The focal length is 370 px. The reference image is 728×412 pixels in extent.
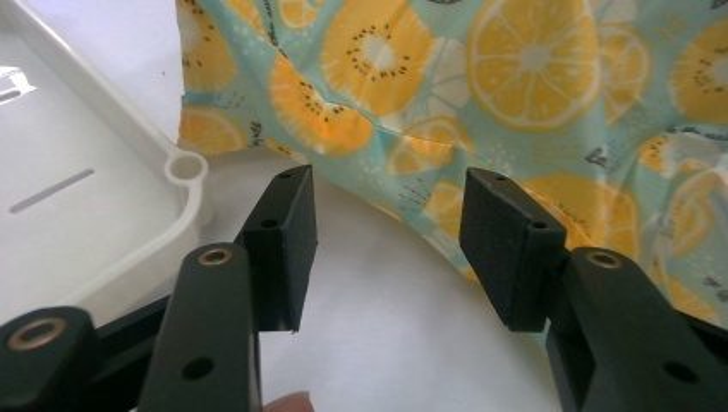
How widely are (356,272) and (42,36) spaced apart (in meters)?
0.193

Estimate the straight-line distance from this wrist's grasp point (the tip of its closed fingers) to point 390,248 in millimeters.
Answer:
93

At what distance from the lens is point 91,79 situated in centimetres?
16.9

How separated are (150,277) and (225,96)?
0.081 m

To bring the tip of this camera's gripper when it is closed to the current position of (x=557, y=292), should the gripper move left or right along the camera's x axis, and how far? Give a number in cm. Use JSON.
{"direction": "right", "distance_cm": 2.9}

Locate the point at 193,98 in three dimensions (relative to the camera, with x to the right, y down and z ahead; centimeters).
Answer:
(-7.4, -4.7, 16.2)

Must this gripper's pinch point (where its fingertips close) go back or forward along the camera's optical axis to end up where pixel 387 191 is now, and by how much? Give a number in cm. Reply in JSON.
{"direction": "forward", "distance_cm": 4.9}

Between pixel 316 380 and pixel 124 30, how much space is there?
0.241 m

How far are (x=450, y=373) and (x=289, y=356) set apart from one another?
7.6cm

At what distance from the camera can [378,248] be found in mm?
200

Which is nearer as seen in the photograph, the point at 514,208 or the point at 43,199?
the point at 514,208

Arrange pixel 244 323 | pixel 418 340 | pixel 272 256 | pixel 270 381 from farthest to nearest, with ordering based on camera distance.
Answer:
pixel 418 340
pixel 270 381
pixel 272 256
pixel 244 323

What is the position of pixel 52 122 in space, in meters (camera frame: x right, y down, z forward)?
(-0.159, -0.043, 0.189)

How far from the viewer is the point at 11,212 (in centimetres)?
16.3

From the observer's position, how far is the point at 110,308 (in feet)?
0.459

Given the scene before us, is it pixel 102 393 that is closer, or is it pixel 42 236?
pixel 102 393

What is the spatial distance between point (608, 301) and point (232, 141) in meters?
0.169

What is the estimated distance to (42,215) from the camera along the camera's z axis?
0.541 ft

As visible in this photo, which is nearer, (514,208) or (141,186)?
(514,208)

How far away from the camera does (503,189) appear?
0.095 m

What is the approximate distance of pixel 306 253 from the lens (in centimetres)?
9.9

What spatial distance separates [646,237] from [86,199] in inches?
10.17

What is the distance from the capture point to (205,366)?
0.053 meters

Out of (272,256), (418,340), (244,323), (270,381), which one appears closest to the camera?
(244,323)

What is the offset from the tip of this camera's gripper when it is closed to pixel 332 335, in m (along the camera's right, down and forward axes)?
(-0.024, 0.057, 0.059)

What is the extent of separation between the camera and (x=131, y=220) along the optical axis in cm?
17.3

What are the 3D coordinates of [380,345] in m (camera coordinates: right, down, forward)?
(0.008, 0.065, 0.174)
